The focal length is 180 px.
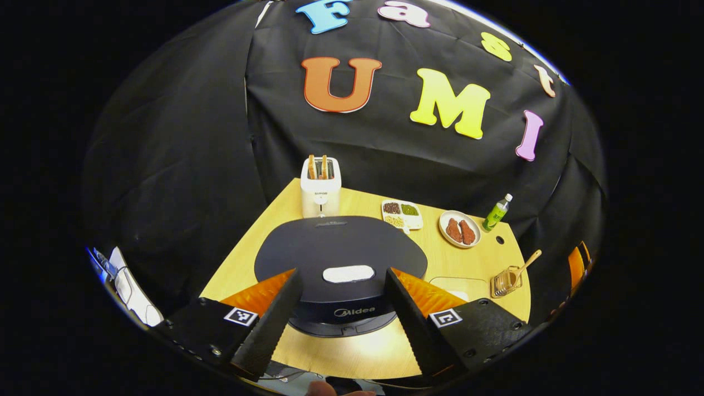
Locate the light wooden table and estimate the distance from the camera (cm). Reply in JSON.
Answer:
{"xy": [485, 259], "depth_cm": 46.6}

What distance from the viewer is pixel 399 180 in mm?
751

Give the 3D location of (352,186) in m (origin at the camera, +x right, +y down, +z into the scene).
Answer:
(0.000, -0.060, 0.788)

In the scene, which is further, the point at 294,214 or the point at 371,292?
the point at 294,214

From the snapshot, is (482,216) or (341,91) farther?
(482,216)

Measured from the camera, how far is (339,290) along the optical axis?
0.13m

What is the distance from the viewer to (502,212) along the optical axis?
0.51 m

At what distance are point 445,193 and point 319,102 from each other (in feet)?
2.32

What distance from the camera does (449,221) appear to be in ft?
2.00

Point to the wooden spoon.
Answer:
(529, 261)

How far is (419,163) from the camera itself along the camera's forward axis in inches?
27.36

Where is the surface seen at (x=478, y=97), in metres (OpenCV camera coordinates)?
(0.516, -0.467, 0.469)

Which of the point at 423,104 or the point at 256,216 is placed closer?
the point at 423,104

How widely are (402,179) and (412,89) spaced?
0.44m

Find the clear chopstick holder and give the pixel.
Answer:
[504,282]

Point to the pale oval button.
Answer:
[348,274]

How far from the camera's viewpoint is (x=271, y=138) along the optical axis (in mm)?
705

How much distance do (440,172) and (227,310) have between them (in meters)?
0.81

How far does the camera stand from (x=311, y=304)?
119 mm

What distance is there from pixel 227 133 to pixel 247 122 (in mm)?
119

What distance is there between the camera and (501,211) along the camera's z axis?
0.51 m
